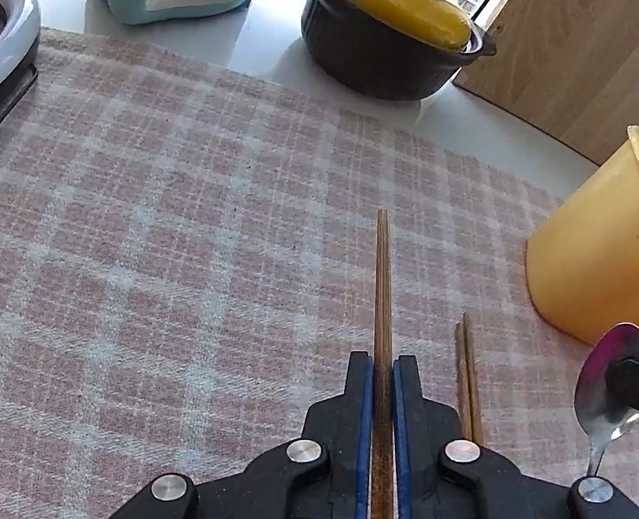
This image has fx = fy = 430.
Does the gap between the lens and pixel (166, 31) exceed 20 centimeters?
Yep
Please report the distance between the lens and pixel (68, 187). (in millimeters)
209 millimeters
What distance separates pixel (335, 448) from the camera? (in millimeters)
83 millimeters
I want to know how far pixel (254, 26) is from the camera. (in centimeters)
35.3 centimeters
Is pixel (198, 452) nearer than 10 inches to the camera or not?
Yep
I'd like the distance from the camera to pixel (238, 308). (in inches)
8.4 inches
